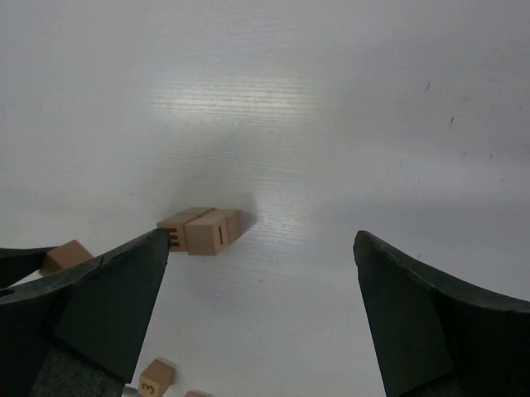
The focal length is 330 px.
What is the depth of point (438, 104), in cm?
27.4
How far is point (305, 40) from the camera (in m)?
0.29
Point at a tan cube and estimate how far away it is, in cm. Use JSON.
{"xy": [70, 254], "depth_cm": 29.9}
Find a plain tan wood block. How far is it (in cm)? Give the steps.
Position in the image: (207, 233)
Edges: (186, 238), (227, 234)
Size in pixels = √((227 - 186)² + (238 - 234)²) = 41 px
Actual size ≈ 3.8 cm
Depth = focal length × actual size / size in pixels = 330 × 3.8 / 41 = 30.6 cm
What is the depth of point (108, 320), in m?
0.10
